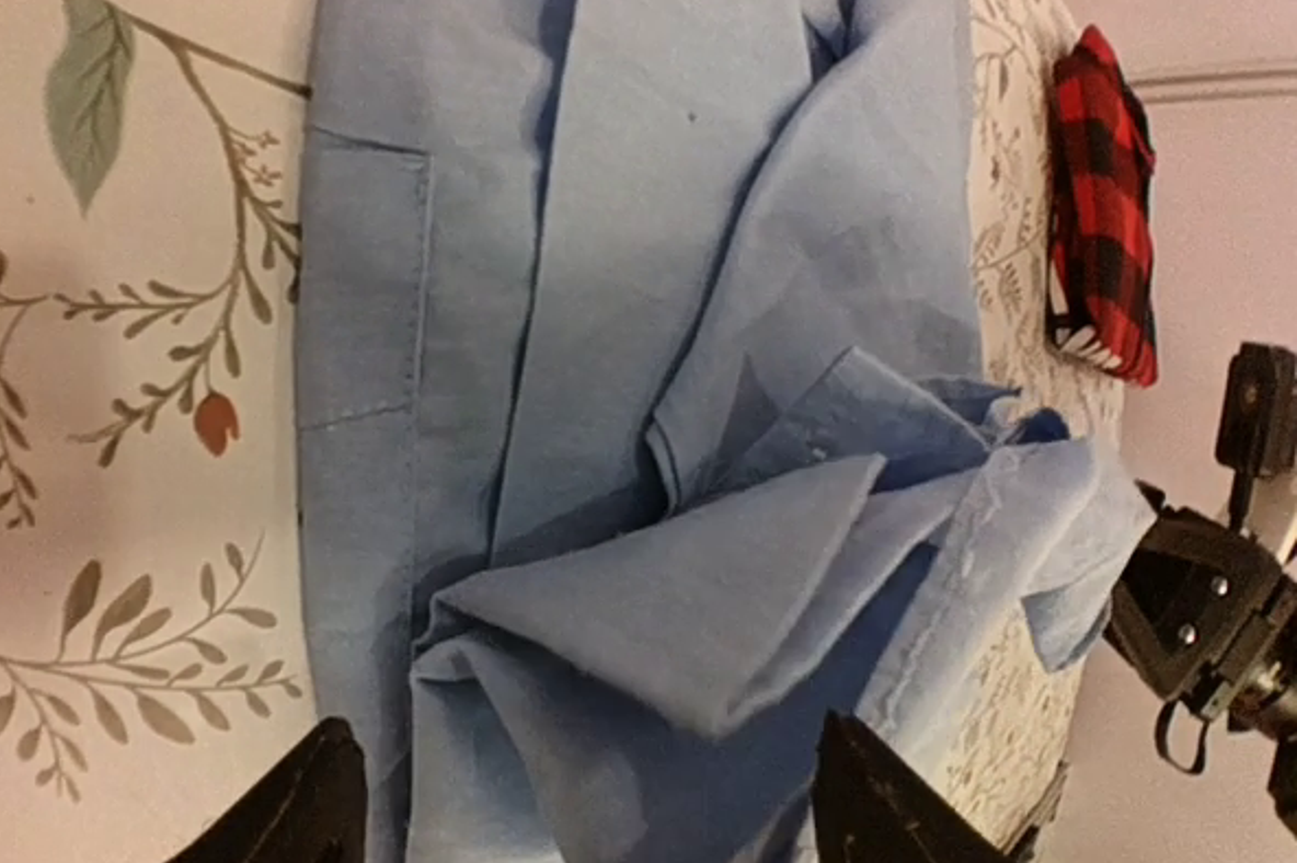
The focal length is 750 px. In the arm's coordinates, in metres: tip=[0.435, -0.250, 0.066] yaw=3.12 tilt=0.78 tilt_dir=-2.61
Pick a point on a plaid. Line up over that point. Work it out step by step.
Plaid: at (1100, 323)
Going straight down, the gripper lands at: (425, 645)
Error right in the picture ~ 0.397 m
Error up in the picture ~ 0.064 m
Picture right, in the arm's axes = (cos(yaw), sin(yaw)) = (cos(3.12), sin(3.12)) = (-1.000, 0.022)
Picture up, in the arm's axes = (-sin(yaw), cos(yaw)) = (-0.022, -1.000)
Move = error right * picture right + error up * picture up = 0.397 * (-1.000, 0.022) + 0.064 * (-0.022, -1.000) = (-0.398, -0.055) m
Target = tip + move = (0.435, -0.250) + (-0.398, -0.055) = (0.037, -0.305) m
Length of the move = sqrt((-0.398)**2 + (-0.055)**2) = 0.402 m
Already lined up (within 0.02 m)? 0.402 >= 0.02, so no
